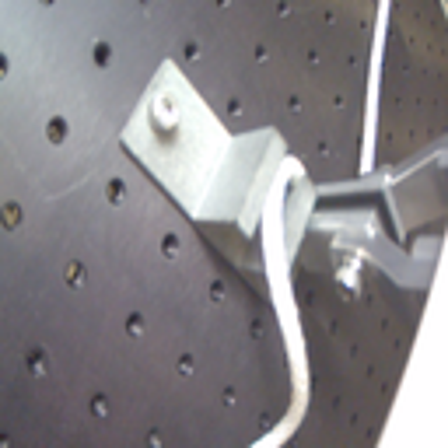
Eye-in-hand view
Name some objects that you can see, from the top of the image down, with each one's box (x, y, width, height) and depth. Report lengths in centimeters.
1. white cable: [360, 0, 32, 175]; 19.5 cm
2. silver metal bracket: [122, 60, 193, 238]; 12.9 cm
3. metal screw: [150, 94, 28, 39]; 11.9 cm

